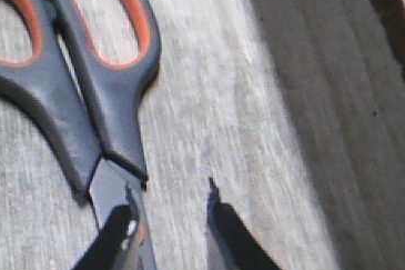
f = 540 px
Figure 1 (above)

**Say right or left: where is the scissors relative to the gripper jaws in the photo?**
Left

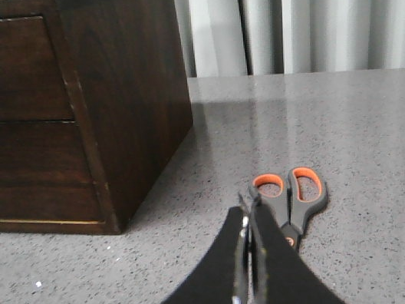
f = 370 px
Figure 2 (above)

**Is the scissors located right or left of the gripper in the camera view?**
Right

